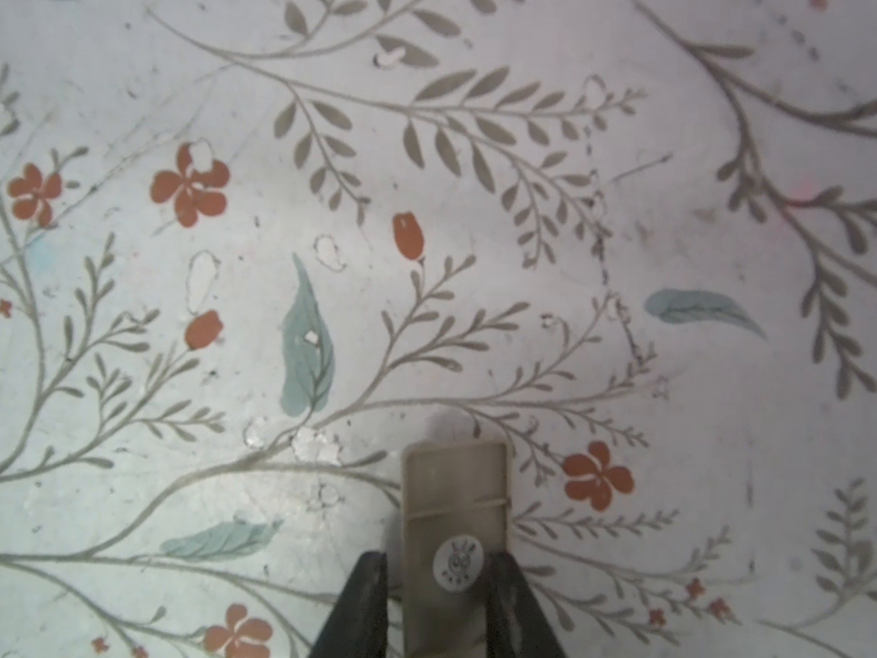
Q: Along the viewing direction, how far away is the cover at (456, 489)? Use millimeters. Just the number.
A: 95
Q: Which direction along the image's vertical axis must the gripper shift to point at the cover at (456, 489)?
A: up
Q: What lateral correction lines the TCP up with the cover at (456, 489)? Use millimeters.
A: 5 to the right
